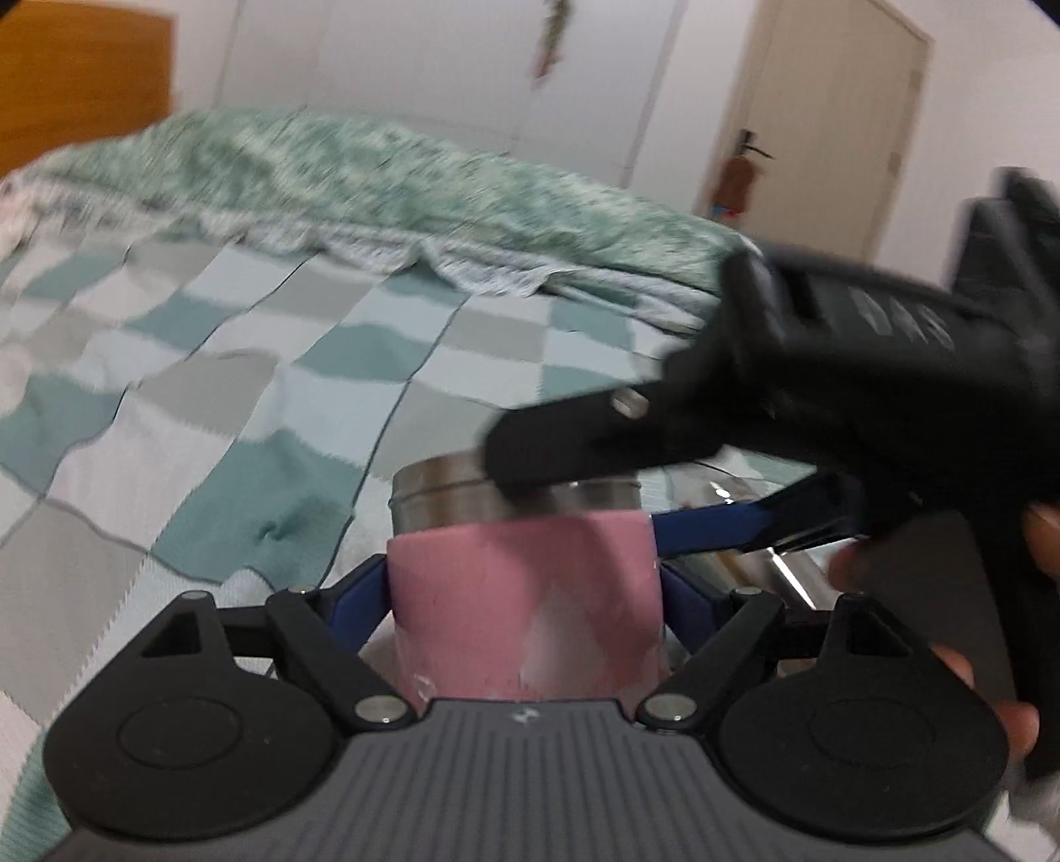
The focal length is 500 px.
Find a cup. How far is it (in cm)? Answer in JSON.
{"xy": [524, 597], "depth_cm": 11.0}
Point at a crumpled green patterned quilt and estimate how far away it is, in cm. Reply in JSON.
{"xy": [398, 186], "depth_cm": 67.4}
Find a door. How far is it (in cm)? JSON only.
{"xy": [829, 120], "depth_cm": 141.2}
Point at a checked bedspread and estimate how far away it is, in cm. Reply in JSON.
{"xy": [199, 372], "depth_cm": 29.8}
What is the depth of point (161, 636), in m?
0.068
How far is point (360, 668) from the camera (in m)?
0.069
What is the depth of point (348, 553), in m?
0.208
